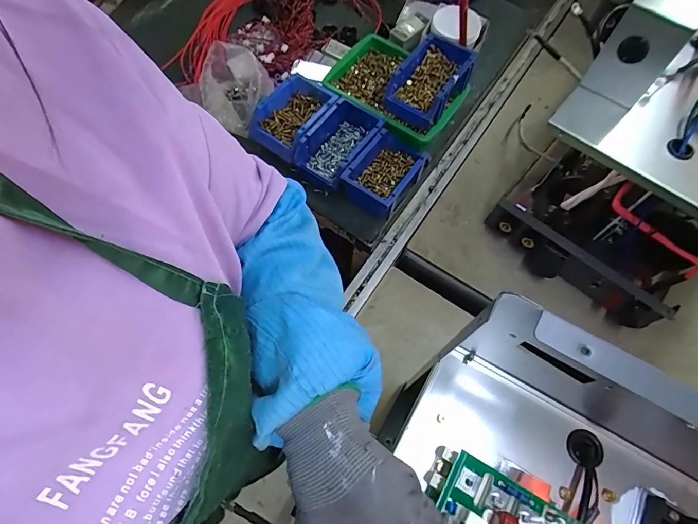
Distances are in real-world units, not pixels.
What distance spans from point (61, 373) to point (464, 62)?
2.541ft

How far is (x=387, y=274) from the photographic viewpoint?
0.705 metres

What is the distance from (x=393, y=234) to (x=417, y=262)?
7.2cm

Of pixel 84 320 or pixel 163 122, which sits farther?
pixel 163 122

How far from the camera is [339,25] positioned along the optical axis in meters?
0.944

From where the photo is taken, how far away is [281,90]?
2.595 ft

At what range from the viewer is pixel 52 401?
0.542 ft

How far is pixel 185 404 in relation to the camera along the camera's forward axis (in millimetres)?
211

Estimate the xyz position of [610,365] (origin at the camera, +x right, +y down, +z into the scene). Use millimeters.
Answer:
(149, 59, 225)

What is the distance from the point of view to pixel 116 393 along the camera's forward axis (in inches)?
7.17

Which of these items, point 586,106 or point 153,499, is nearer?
point 153,499

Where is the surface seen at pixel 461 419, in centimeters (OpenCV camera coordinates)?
(15.2, 21.3, 53.7)

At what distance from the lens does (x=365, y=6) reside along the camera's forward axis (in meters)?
0.952

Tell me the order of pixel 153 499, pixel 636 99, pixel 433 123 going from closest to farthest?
1. pixel 153 499
2. pixel 636 99
3. pixel 433 123

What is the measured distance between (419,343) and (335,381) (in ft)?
1.352

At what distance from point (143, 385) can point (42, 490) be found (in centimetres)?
5.5

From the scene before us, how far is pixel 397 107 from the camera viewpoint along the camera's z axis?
2.409ft

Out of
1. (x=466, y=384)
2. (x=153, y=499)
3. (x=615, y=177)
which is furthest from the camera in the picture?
(x=615, y=177)

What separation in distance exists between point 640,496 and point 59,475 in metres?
0.410

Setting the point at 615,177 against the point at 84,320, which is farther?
the point at 615,177

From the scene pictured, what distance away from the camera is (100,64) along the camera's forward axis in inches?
6.80

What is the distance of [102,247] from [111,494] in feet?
0.398

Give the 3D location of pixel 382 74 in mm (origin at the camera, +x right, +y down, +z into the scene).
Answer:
(69, -388, 819)
